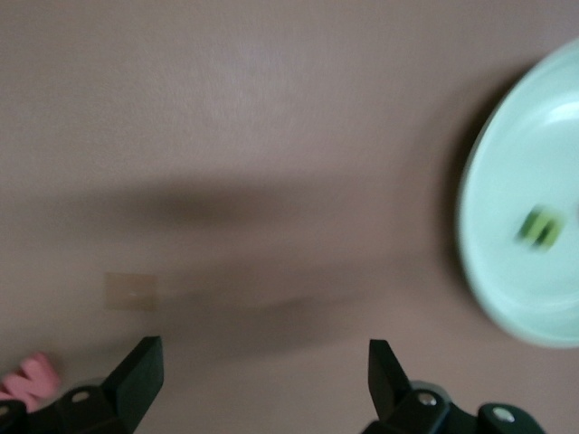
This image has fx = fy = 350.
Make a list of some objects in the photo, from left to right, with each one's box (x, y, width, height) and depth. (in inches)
- pink foam letter: [0, 353, 60, 59]; 8.1 in
- mint green plate: [458, 40, 121, 307]; 9.0 in

